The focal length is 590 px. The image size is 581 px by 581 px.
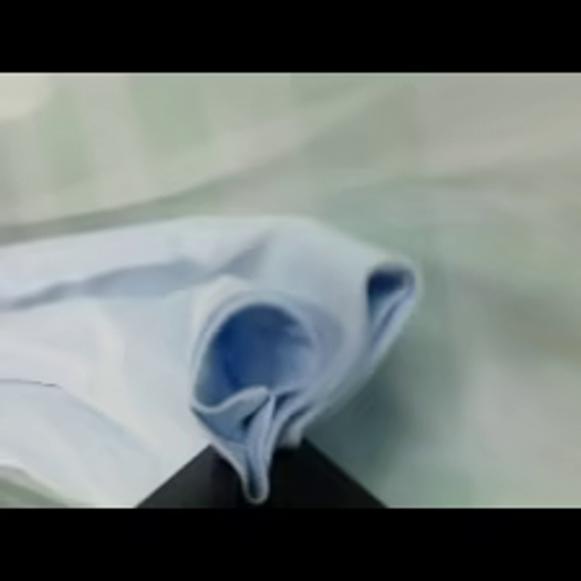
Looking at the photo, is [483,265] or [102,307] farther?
[102,307]

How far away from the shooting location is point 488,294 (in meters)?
0.166

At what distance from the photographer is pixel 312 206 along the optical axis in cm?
19.5

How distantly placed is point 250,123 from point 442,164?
2.71 inches

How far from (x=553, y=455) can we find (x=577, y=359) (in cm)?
3.2

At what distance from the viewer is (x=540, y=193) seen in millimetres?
146

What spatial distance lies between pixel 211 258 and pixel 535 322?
0.115 meters

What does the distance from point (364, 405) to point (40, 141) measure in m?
0.200

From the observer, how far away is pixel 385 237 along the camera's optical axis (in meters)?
0.181

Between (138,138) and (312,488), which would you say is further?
(138,138)

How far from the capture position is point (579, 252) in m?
0.147

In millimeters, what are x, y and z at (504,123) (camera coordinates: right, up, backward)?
(61, 49, -145)

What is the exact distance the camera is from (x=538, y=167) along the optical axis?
0.474ft

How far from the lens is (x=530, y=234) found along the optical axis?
0.152m

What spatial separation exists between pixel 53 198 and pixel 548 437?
0.244 m

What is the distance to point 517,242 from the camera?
6.11 inches

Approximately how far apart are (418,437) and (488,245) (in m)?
0.071

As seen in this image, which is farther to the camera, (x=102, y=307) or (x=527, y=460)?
(x=102, y=307)

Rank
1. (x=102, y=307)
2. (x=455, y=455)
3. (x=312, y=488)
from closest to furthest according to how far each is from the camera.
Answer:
(x=312, y=488) → (x=455, y=455) → (x=102, y=307)

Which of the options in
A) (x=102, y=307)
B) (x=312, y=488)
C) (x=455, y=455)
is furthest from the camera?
(x=102, y=307)

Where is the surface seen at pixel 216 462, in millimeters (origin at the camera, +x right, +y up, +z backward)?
(-9, -37, -155)

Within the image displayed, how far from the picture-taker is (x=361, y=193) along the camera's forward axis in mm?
180

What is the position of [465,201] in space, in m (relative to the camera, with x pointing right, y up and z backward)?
(0.057, 0.033, -0.160)
